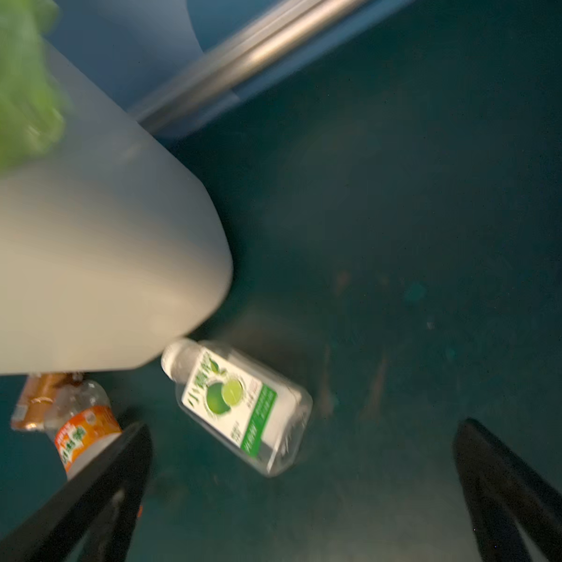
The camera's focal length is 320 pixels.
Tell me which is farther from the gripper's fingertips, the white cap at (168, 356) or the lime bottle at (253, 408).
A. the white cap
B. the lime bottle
A.
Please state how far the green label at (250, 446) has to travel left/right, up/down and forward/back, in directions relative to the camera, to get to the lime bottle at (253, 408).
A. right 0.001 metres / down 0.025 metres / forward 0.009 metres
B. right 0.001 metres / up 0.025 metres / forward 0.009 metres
B.
